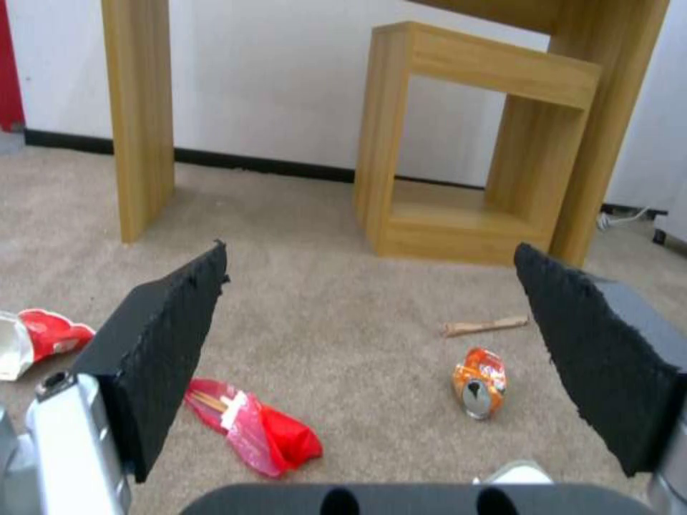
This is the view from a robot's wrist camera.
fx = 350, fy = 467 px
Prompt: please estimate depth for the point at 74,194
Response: Roughly 1031 millimeters.

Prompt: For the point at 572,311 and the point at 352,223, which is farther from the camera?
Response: The point at 352,223.

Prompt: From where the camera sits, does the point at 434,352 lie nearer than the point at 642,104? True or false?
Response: true

